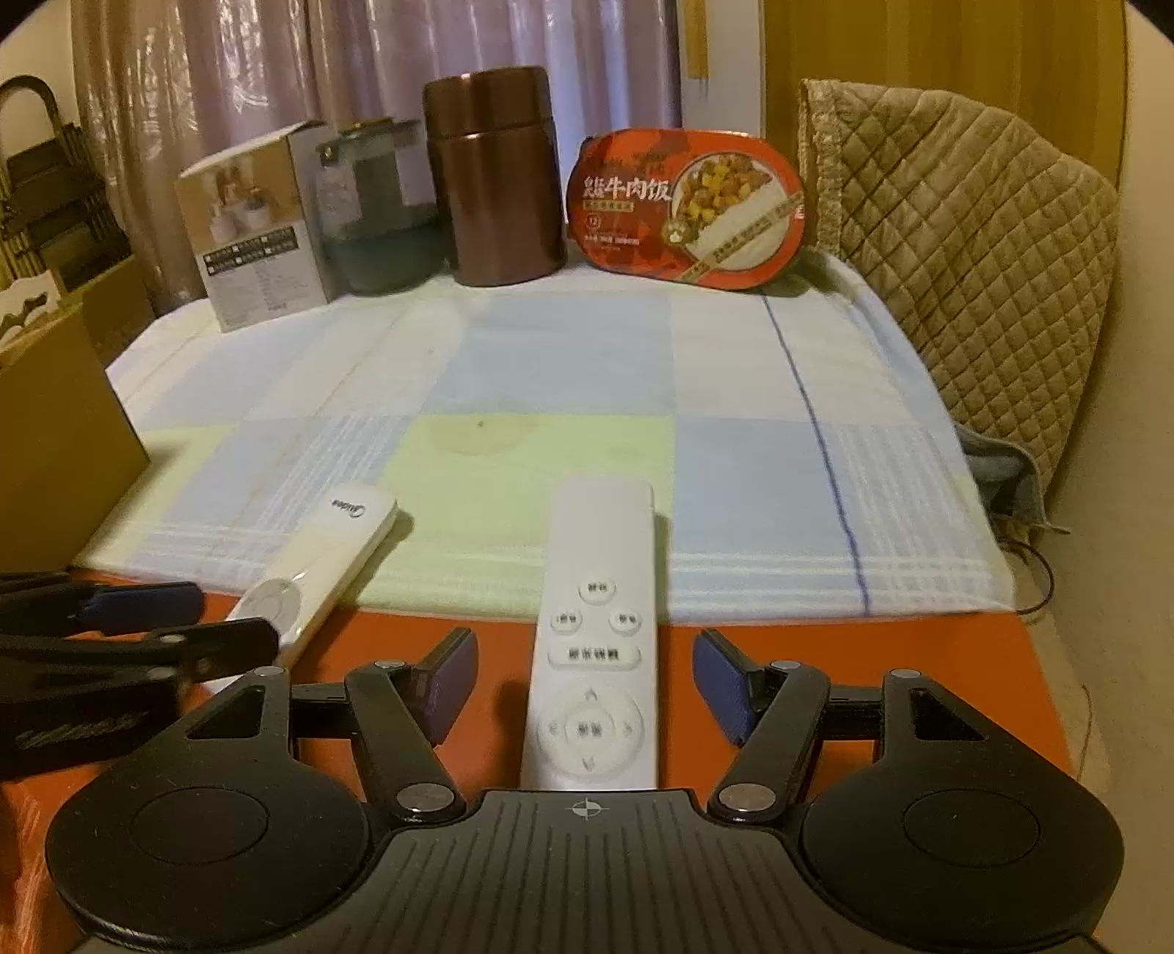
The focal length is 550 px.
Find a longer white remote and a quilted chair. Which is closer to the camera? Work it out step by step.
Longer white remote: at (599, 646), depth ≈ 15.7 cm
Quilted chair: at (954, 265), depth ≈ 41.8 cm
Comparison: 15.7 < 41.8
Closer: longer white remote
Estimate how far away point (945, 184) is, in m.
0.370
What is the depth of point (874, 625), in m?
0.183
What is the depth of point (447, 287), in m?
0.459
